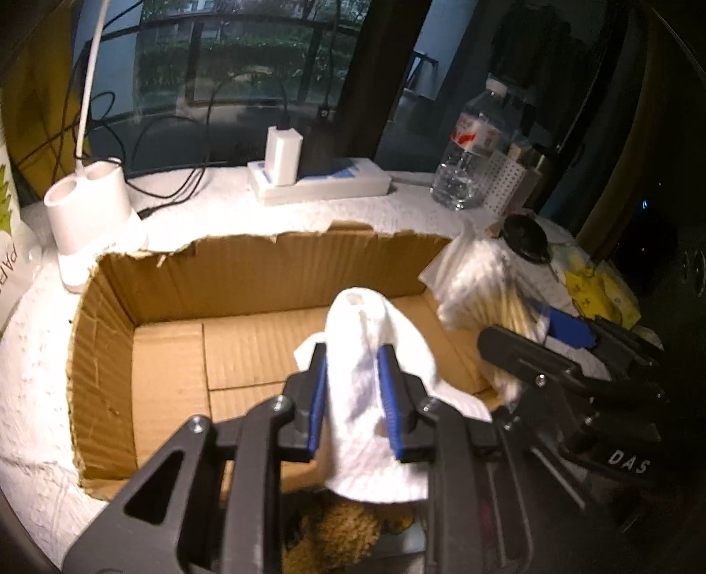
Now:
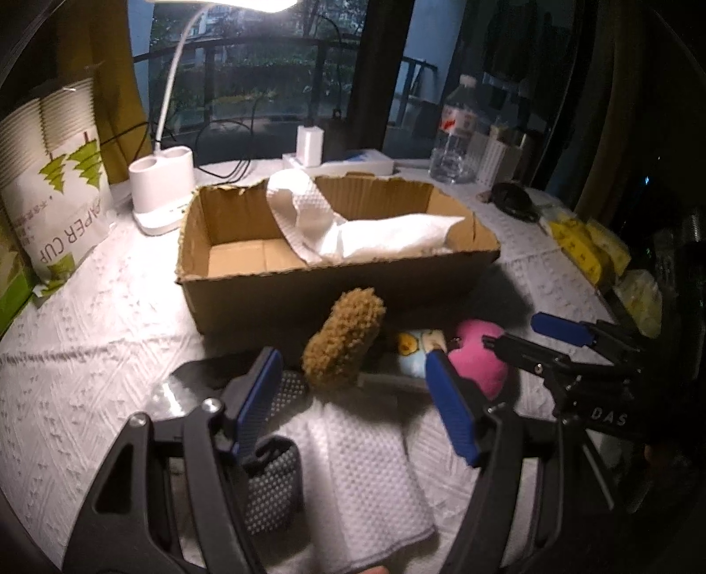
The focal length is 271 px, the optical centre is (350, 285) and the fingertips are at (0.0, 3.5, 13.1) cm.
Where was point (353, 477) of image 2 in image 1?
out of view
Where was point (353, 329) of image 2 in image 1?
[335, 568]
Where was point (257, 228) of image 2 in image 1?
[193, 304]
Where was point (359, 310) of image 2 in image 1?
[343, 549]
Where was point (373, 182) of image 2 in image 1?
[370, 240]
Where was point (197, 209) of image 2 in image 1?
[100, 294]
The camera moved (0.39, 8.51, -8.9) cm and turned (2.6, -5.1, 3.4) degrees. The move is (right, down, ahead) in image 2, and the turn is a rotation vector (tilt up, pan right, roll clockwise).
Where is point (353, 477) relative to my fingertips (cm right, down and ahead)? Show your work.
Match in image 1: out of view, so can't triangulate
Depth by eye ≈ 11.9 cm
Right of the camera ≈ 0.1 cm
Down from the camera ≈ 10.4 cm
From the fingertips = (right, down, depth) - fingertips = (0.1, 10.4, 11.9) - (0.0, 3.5, 13.1) = (0.1, 6.9, -1.2) cm
If I closed now, would that point be between the fingertips? no
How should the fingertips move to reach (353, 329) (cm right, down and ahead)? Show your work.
Match in image 1: (335, 568)
Lens distortion: too large to triangulate
Depth by eye ≈ 14.2 cm
Right of the camera = (x - centre x) × depth / focal length = (353 - 350) × 14.2 / 271 = 0.2 cm
Down from the camera = (y - centre y) × depth / focal length = (329 - 285) × 14.2 / 271 = 2.3 cm
From the fingertips = (right, down, depth) - fingertips = (0.2, 2.3, 14.2) - (0.0, 3.5, 13.1) = (0.2, -1.2, 1.1) cm
If I closed now, would that point be between the fingertips? maybe
